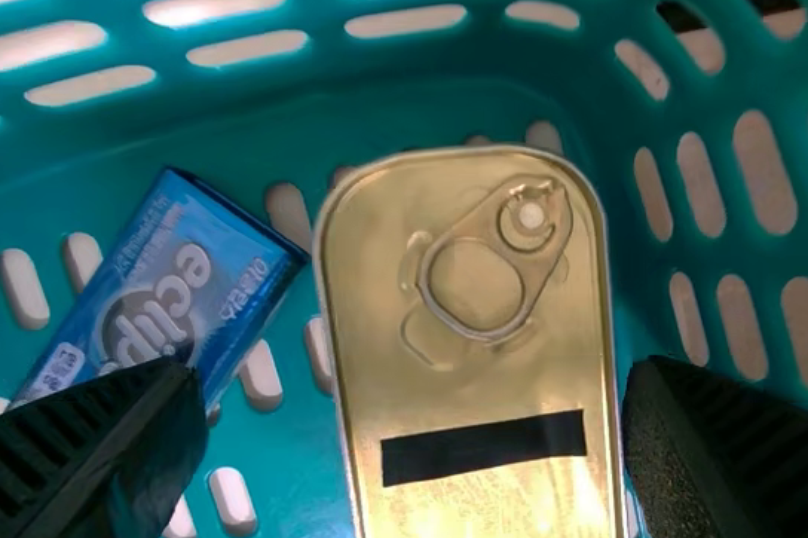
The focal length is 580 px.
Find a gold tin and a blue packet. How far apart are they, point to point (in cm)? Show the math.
Gold tin: pixel (477, 532), depth: about 12.1 cm
Blue packet: pixel (174, 287), depth: about 13.5 cm
Gap in the image plane: about 8.7 cm
Depth gap = 13.5 - 12.1 = 1.4 cm
Total distance = sqrt(gap in the image plane^2 + depth gap^2) = sqrt(8.7^2 + 1.4^2) = 8.8 cm
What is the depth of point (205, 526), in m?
0.169
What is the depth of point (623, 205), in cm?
15.2
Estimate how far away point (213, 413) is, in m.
0.163
